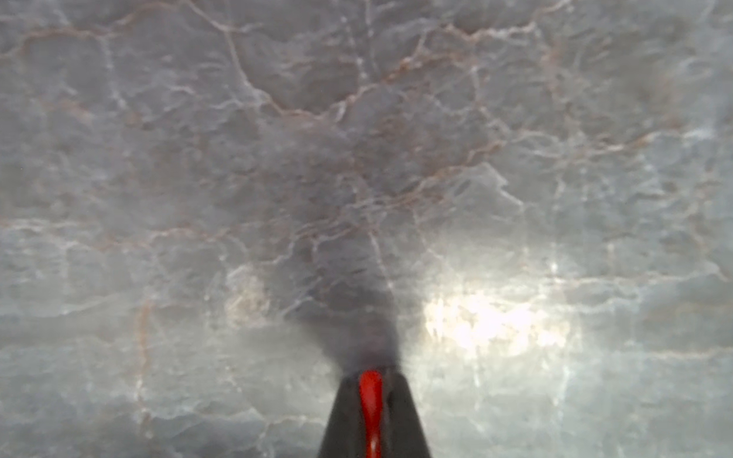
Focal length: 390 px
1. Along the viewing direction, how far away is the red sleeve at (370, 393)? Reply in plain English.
Depth: 0.098m.
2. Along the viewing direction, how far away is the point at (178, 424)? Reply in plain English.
Depth: 0.112m.
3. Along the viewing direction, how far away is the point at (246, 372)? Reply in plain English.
Depth: 0.103m.
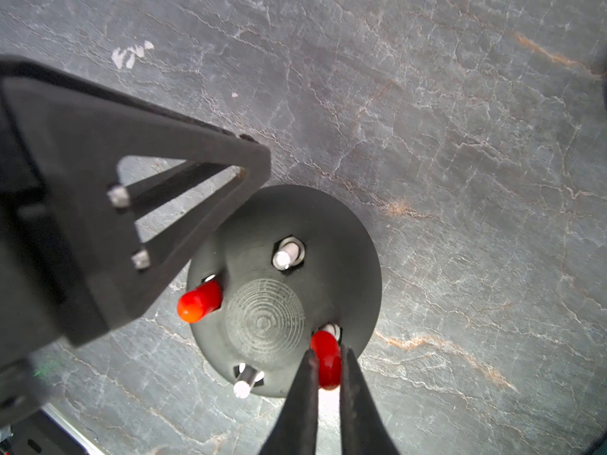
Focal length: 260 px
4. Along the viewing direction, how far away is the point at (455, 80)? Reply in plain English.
Depth: 0.203m.
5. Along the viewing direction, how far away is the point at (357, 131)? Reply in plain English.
Depth: 0.216m.
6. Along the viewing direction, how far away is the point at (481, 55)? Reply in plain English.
Depth: 0.199m.
